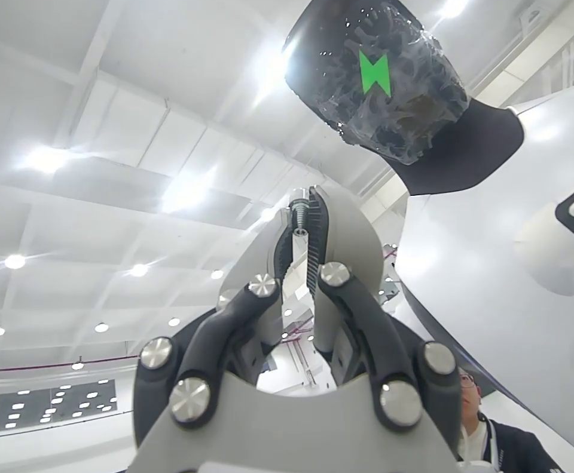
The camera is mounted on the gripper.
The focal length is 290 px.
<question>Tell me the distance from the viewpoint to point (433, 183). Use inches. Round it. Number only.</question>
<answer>12</answer>
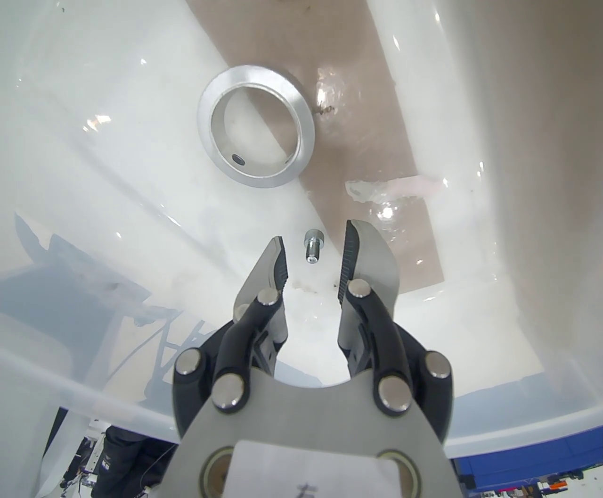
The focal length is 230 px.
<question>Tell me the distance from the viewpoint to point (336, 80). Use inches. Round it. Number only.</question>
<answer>4</answer>
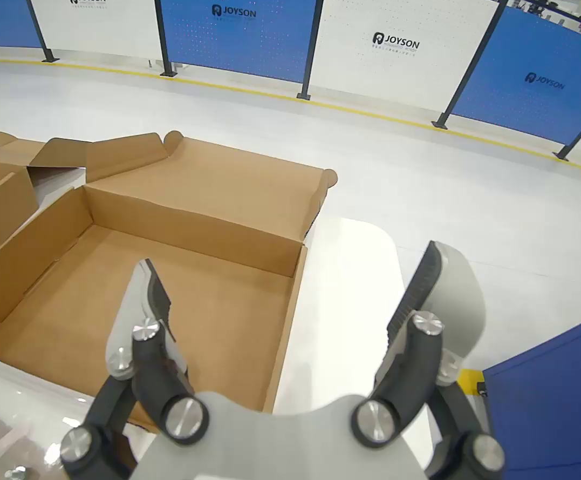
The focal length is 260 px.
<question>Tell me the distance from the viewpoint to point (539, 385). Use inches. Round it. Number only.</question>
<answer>26</answer>
